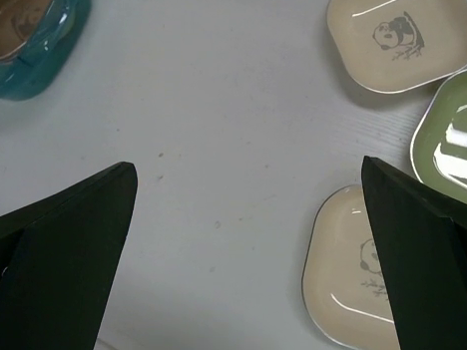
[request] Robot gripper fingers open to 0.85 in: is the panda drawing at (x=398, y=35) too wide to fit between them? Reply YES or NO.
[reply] YES
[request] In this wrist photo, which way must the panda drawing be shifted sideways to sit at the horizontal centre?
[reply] left
